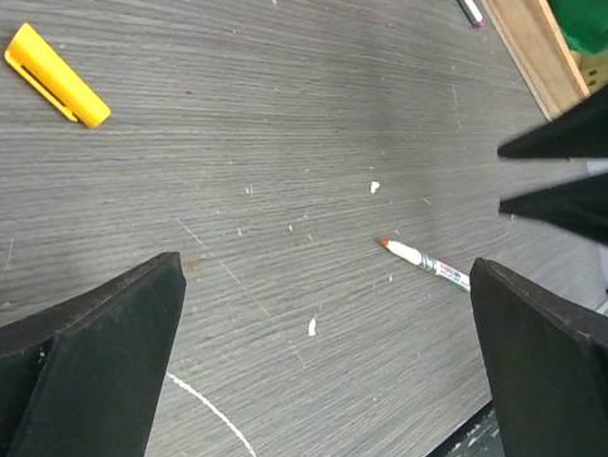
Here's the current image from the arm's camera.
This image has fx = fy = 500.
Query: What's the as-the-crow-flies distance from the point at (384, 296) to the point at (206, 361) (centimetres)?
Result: 13.8
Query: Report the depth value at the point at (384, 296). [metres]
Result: 0.327
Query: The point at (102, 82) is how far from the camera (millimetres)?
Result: 208
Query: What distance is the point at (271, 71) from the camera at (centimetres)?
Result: 27.5
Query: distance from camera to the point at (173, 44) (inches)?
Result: 9.2
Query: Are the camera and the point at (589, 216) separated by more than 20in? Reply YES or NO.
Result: NO
